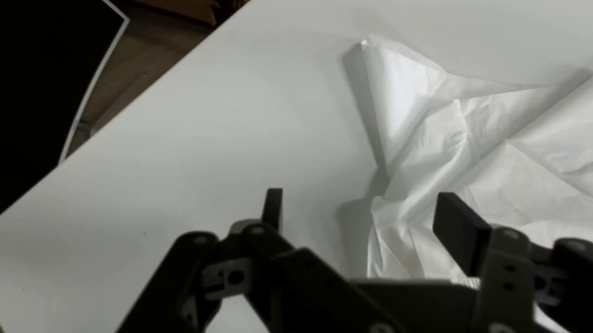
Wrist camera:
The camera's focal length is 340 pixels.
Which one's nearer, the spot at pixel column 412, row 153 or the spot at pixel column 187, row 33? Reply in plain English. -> For the spot at pixel column 412, row 153 versus the spot at pixel column 187, row 33, closer to the camera is the spot at pixel column 412, row 153.
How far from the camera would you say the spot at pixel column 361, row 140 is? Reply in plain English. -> The range from the camera to the spot at pixel column 361, row 140 is 299 millimeters.
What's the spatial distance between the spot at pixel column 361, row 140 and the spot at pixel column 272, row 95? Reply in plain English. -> A string stretched from the spot at pixel column 361, row 140 to the spot at pixel column 272, row 95 would measure 92 millimeters.
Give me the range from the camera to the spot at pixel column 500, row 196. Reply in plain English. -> The spot at pixel column 500, row 196 appears at a camera distance of 273 millimeters.
